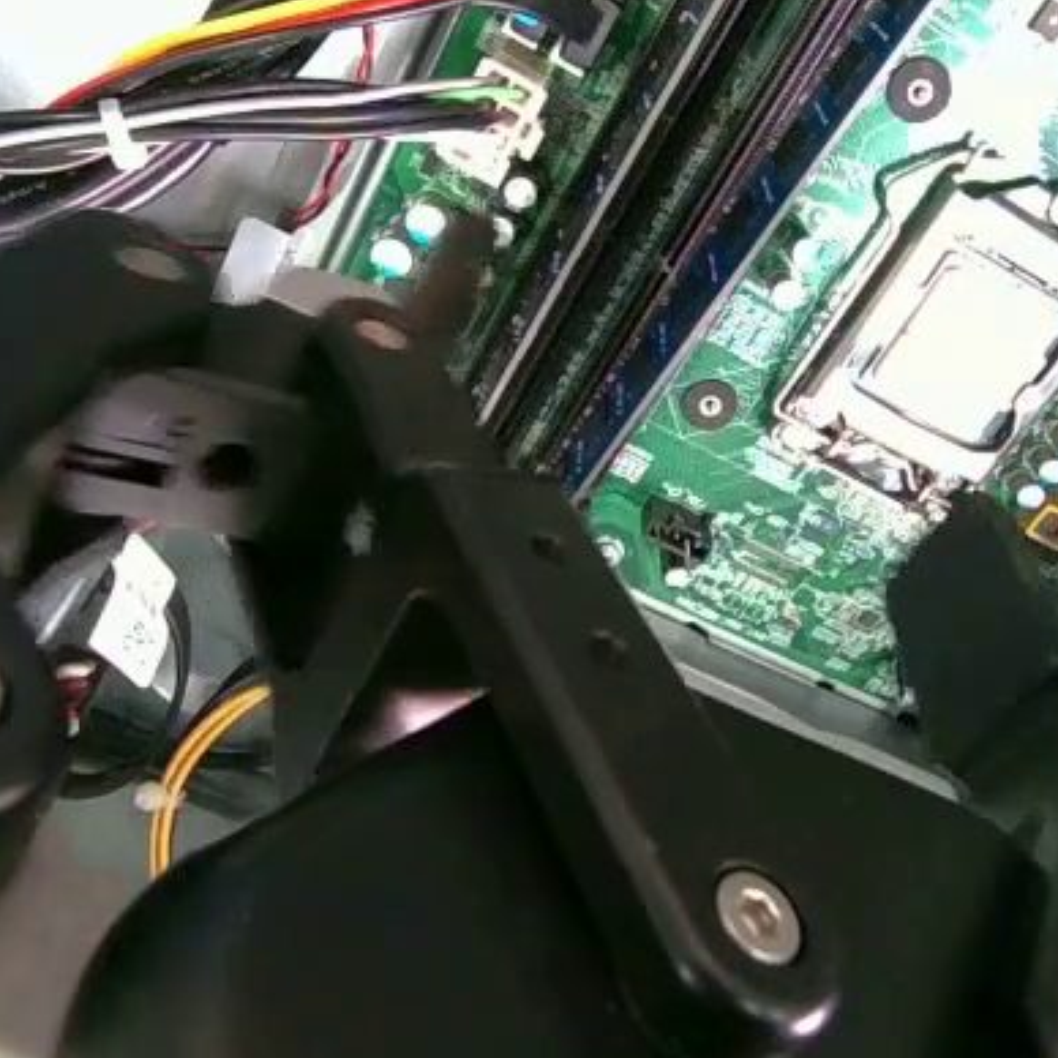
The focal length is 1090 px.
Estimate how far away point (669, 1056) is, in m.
0.062
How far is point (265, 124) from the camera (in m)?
0.150
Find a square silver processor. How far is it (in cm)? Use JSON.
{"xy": [969, 312], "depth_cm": 21.7}
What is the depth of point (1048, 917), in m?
0.077
